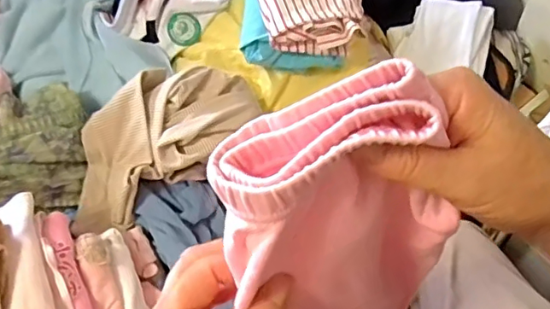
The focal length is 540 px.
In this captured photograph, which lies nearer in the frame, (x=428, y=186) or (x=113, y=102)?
(x=428, y=186)

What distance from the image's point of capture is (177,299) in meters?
0.276

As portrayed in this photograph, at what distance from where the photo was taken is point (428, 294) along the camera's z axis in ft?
2.174

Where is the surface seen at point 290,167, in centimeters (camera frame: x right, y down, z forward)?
(0.7, 0.6, 22.3)

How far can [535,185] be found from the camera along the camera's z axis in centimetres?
23.6

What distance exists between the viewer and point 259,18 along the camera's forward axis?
2.371 ft

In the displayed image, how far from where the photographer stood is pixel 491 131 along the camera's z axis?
24.0cm

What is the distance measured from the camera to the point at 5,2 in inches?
32.75

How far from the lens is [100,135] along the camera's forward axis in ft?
2.410

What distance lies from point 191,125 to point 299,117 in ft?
1.509

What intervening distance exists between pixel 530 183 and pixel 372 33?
644 mm

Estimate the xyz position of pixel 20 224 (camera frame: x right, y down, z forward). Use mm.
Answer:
(-269, 75, 588)

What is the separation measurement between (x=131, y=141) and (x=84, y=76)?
15.8 centimetres

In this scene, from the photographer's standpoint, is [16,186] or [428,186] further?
[16,186]

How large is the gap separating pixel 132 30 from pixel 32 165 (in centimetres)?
22.8

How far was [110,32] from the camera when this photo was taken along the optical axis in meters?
0.767

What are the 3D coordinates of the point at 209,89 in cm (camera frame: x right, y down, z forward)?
(-8.4, -8.5, 71.5)

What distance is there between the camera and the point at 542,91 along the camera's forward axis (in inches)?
34.09

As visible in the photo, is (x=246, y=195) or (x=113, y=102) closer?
(x=246, y=195)

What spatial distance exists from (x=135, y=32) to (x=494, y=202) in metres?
0.643

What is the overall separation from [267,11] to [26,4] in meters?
0.369
